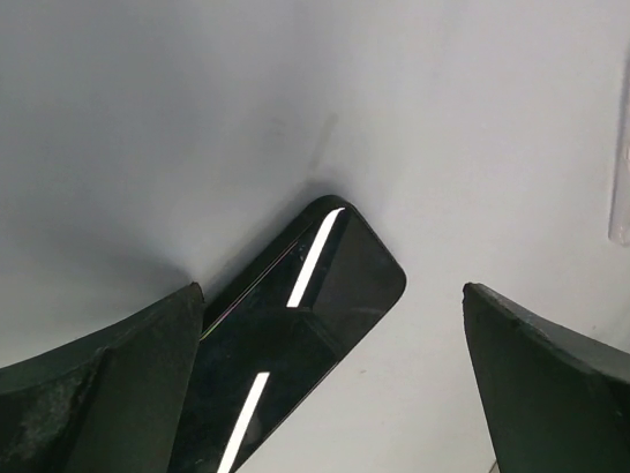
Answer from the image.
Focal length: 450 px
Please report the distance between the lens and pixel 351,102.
5.8 in.
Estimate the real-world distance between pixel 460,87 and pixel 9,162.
5.8 in.
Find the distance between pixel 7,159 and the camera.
4.3 in.
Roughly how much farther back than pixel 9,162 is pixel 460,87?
2.4 in.
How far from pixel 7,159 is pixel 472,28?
5.9 in.
